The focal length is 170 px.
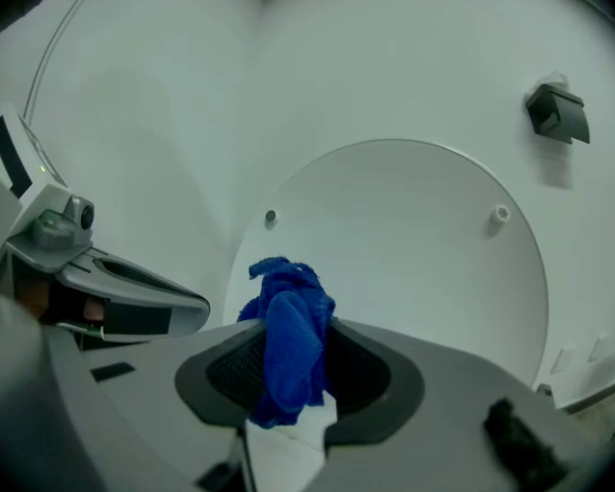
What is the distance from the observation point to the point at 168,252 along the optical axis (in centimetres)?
44.8

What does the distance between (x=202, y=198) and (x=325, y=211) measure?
0.538 m

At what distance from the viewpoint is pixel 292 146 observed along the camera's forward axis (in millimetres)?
501

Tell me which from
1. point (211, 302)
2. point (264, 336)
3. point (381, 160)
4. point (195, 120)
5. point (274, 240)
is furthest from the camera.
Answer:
point (211, 302)

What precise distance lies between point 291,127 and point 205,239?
0.506 m

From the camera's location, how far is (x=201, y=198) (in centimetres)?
53.4

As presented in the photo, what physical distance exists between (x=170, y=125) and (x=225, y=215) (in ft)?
1.258

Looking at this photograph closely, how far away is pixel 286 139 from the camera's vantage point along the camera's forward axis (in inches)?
20.05

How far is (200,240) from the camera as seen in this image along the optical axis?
0.549 metres

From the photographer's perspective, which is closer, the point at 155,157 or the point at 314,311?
the point at 314,311

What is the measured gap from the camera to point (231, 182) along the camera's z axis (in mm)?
632

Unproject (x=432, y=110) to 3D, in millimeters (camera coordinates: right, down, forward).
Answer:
(333, -348, 311)

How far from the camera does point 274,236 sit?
0.216 metres

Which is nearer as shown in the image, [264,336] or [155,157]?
[264,336]

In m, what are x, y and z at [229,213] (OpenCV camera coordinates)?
(-0.318, -0.130, 0.648)

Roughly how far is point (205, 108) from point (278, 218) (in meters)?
0.637

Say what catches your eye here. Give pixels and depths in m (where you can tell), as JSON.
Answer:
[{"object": "dark box", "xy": [558, 115]}, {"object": "bunched blue cloth", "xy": [291, 337], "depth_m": 0.081}]

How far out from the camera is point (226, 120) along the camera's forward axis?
557 mm
